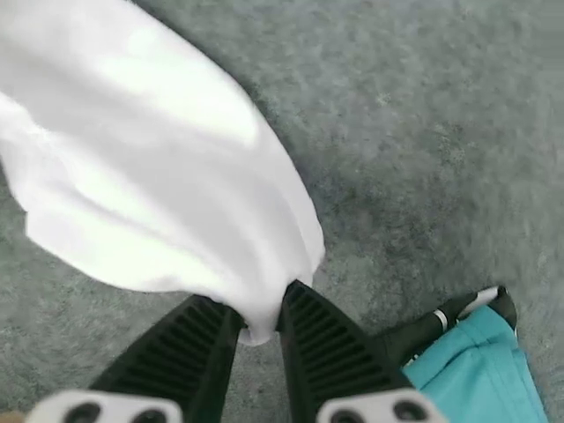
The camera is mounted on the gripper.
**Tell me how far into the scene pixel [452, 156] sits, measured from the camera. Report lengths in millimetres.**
279

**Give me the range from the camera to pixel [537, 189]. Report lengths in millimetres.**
298

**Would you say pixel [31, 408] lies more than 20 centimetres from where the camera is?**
Yep

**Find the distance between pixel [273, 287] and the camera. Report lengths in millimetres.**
125

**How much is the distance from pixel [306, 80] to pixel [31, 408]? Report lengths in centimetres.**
27.2

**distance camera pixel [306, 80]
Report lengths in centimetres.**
25.1

